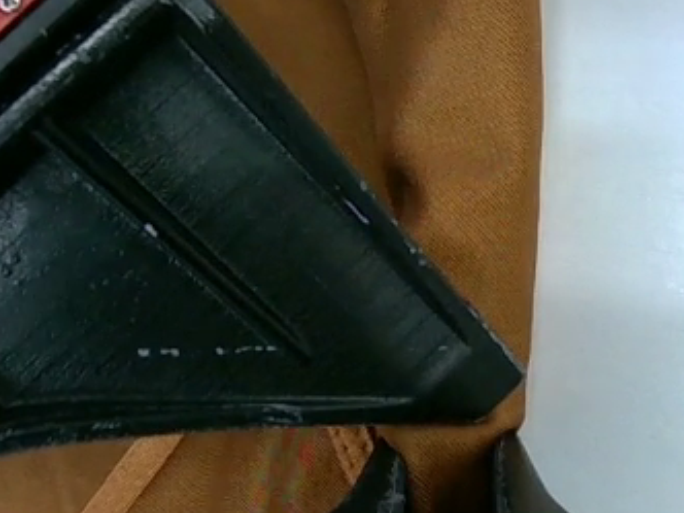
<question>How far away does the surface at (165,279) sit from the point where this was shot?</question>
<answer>106mm, roughly.</answer>
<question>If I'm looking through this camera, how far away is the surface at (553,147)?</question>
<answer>About 147mm from the camera.</answer>
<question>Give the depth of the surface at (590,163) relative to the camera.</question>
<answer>Around 144mm.</answer>
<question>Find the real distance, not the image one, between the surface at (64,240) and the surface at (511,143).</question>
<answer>Roughly 75mm in a straight line.</answer>
